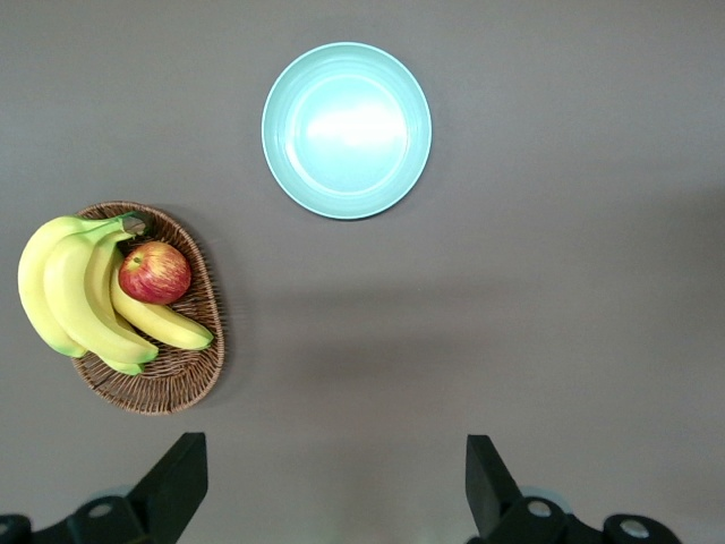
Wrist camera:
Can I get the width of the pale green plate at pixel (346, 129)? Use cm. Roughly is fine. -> 20 cm
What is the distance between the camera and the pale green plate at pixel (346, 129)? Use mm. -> 524 mm
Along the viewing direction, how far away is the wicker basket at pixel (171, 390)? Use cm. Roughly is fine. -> 58 cm
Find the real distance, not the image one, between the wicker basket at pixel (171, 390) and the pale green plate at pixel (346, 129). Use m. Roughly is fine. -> 0.40 m
